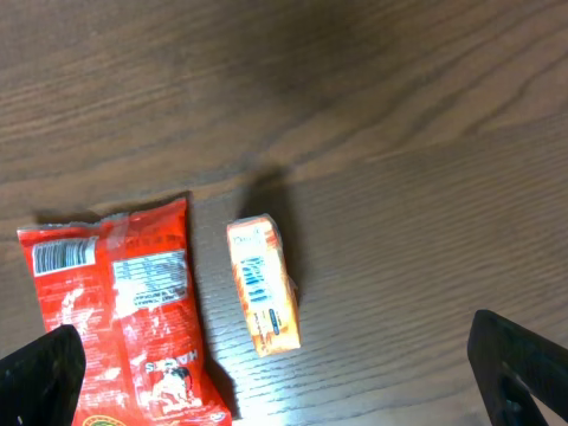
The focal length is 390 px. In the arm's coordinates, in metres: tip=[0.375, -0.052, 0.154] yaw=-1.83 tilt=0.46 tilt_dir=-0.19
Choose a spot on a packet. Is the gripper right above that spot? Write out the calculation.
Packet: pixel (260, 276)
Going straight down, the gripper lands at: (274, 282)
Gap right in the image ≈ -0.007 m
Gap up in the image ≈ 0.003 m
Image right, in the arm's axes = (cos(yaw), sin(yaw)) = (cos(-1.83), sin(-1.83)) = (-0.256, -0.967)
Image up, in the arm's axes = (-sin(yaw), cos(yaw)) = (0.967, -0.256)
Move = gap right × image right + gap up × image up = -0.007 × (-0.256, -0.967) + 0.003 × (0.967, -0.256) = (0.005, 0.006) m
Goal = tip + move = (0.375, -0.052) + (0.005, 0.006) = (0.380, -0.046) m
Length of the move = √(0.005² + 0.006²) = 0.008 m
Lined up (within 0.02 m)? 0.008 < 0.02, so yes
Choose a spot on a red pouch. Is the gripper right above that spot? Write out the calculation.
Red pouch: pixel (108, 265)
Going straight down, the gripper lands at: (274, 282)
Gap right in the image ≈ -0.101 m
Gap up in the image ≈ 0.006 m
Image right, in the arm's axes = (cos(yaw), sin(yaw)) = (cos(-1.83), sin(-1.83)) = (-0.256, -0.967)
Image up, in the arm's axes = (-sin(yaw), cos(yaw)) = (0.967, -0.256)
Move = gap right × image right + gap up × image up = -0.101 × (-0.256, -0.967) + 0.006 × (0.967, -0.256) = (0.032, 0.096) m
Goal = tip + move = (0.375, -0.052) + (0.032, 0.096) = (0.407, 0.044) m
Length of the move = √(0.032² + 0.096²) = 0.101 m
Lined up (within 0.02 m)? 0.101 ≥ 0.02, so no
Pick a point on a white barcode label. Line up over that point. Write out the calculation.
White barcode label: pixel (60, 255)
Going straight down, the gripper lands at: (274, 282)
Gap right in the image ≈ -0.131 m
Gap up in the image ≈ 0.012 m
Image right, in the arm's axes = (cos(yaw), sin(yaw)) = (cos(-1.83), sin(-1.83)) = (-0.256, -0.967)
Image up, in the arm's axes = (-sin(yaw), cos(yaw)) = (0.967, -0.256)
Move = gap right × image right + gap up × image up = -0.131 × (-0.256, -0.967) + 0.012 × (0.967, -0.256) = (0.045, 0.124) m
Goal = tip + move = (0.375, -0.052) + (0.045, 0.124) = (0.420, 0.072) m
Length of the move = √(0.045² + 0.124²) = 0.132 m
Lined up already (within 0.02 m)? 0.132 ≥ 0.02, so no
